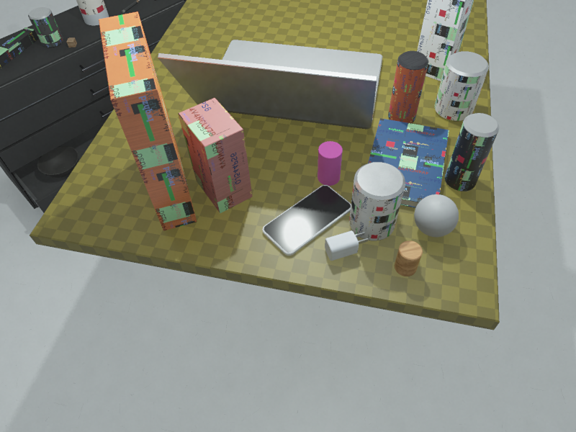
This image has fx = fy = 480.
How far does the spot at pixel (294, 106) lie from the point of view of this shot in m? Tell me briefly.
I'd say 0.872 metres.
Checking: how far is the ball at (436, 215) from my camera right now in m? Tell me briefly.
That's 0.721 metres.
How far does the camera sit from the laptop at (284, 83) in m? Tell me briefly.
Approximately 0.775 metres.
